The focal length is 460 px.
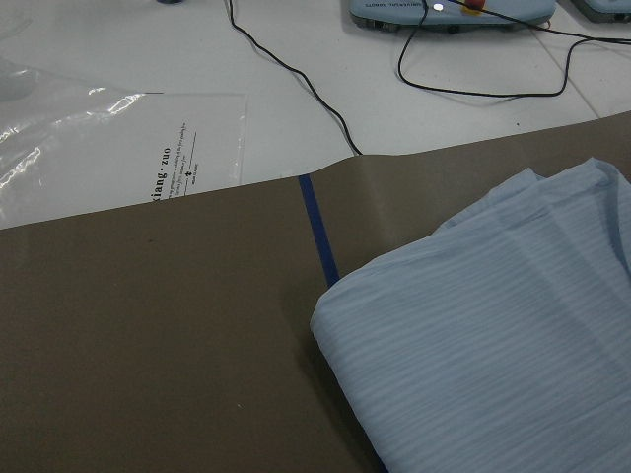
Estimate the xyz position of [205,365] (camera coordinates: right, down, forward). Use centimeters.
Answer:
(-7.7, 8.7, 31.8)

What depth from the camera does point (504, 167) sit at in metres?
0.409

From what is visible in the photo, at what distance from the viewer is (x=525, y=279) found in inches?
13.86

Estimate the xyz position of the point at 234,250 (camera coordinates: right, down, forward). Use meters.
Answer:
(-0.065, 0.009, 0.365)

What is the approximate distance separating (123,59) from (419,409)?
0.609 m

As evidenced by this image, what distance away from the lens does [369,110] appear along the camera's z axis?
23.39 inches

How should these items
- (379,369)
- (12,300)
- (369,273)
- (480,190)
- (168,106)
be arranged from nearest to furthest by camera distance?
1. (379,369)
2. (369,273)
3. (12,300)
4. (480,190)
5. (168,106)

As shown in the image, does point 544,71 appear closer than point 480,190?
No

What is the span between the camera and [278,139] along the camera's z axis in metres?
0.568

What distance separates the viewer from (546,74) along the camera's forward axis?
0.631 meters

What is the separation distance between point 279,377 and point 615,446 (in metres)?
0.220

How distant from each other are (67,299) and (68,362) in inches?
1.96

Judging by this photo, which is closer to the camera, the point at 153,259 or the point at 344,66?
the point at 153,259

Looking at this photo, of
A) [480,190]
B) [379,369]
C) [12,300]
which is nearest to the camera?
[379,369]

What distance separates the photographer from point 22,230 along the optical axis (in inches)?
14.84

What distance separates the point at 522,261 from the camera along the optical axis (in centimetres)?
36.0

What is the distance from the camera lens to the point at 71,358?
1.054ft

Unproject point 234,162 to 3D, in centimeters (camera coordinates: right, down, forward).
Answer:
(-9.7, -9.2, 54.6)

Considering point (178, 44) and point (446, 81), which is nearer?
point (446, 81)

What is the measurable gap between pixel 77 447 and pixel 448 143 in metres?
0.488

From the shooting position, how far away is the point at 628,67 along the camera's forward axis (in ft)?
2.101

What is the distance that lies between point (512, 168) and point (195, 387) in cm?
32.0

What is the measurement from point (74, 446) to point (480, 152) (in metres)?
0.392
